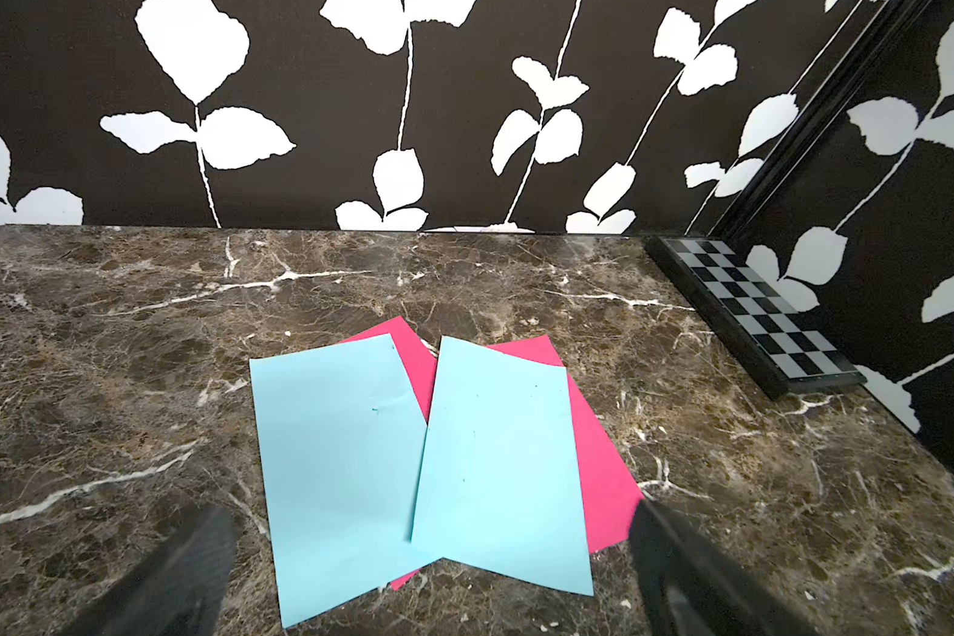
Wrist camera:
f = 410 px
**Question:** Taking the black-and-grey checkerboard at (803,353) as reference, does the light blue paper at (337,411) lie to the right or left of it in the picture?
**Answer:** Left

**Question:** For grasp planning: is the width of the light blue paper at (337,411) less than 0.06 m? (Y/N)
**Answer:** N

